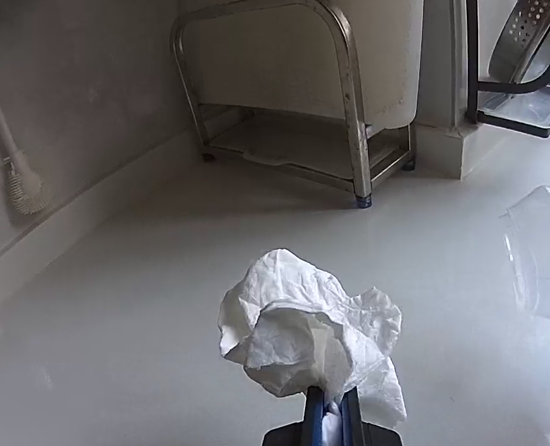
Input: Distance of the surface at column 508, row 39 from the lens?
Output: 23.9 cm
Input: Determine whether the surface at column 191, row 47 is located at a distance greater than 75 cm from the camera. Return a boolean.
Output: false
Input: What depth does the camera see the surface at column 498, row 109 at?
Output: 29.8 cm
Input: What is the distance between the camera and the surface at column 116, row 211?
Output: 39.9 cm
